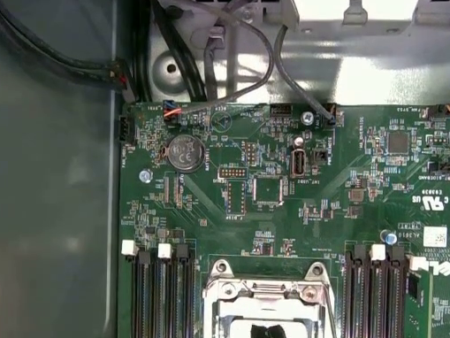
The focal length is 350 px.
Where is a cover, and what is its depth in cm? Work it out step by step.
Pixel: (270, 288)
Edges: (203, 318), (335, 319)
Apparent span = sqrt((335 - 203)^2 + (319 - 318)^2) = 132 px
Actual span: about 7.6 cm
Distance from the camera = focal length * actual span / apparent span = 350 * 7.6 / 132 = 20.2 cm
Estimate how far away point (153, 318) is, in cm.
20.6
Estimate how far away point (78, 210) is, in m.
0.171
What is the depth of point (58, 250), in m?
0.155
